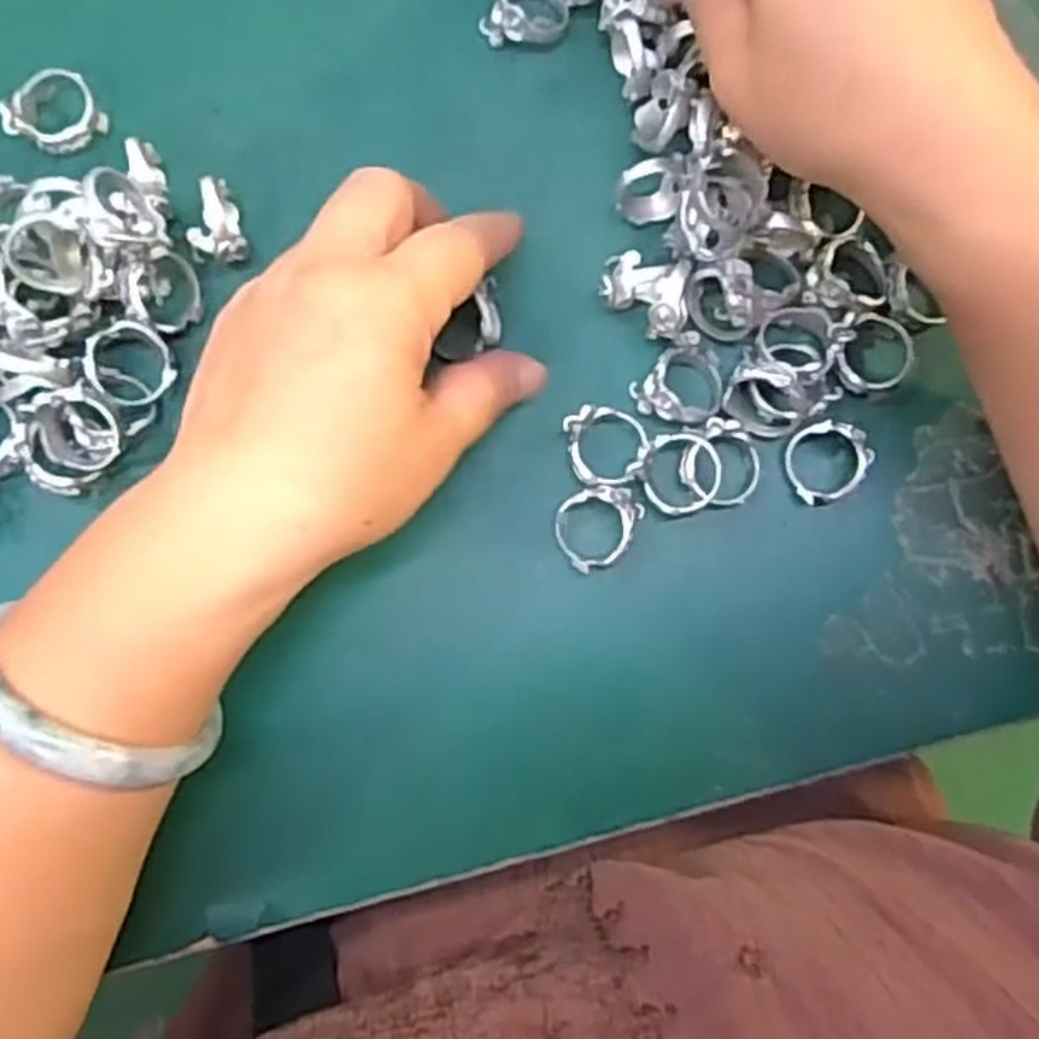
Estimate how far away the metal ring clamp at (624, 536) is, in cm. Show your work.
Edge pixels: (554, 516), (643, 516)
Real size ~ 2.8 cm
Size in the image = 643 - 554 = 89 px
Focal length ~ 950 px
Distance from the camera = focal length * real size / size in the image = 950 * 2.8 / 89 = 29.9 cm
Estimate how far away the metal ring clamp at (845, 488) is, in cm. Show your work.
Edge pixels: (786, 477), (866, 436)
Real size ~ 2.9 cm
Size in the image = sqrt((866 - 786)**2 + (477 - 436)**2) = 90 px
Distance from the camera = focal length * real size / size in the image = 950 * 2.9 / 90 = 30.6 cm
